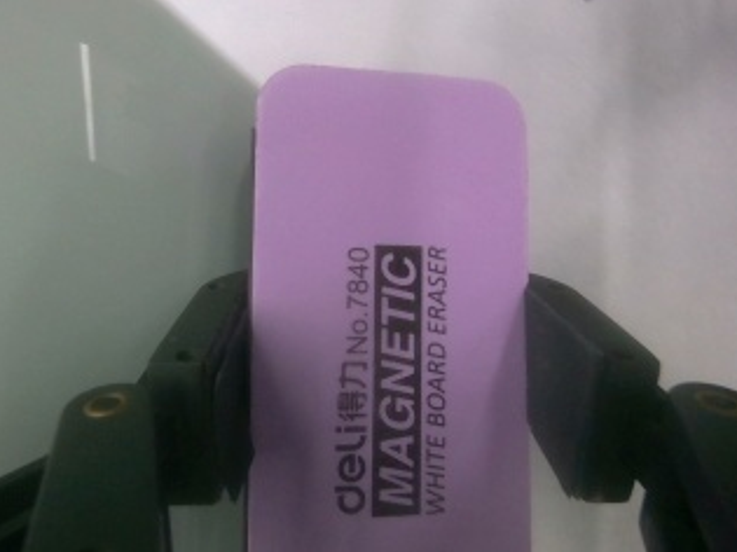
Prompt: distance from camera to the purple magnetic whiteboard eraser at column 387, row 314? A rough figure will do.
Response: about 8 cm

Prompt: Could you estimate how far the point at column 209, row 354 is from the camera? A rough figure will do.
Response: about 7 cm

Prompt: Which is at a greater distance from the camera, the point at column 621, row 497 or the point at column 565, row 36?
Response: the point at column 565, row 36

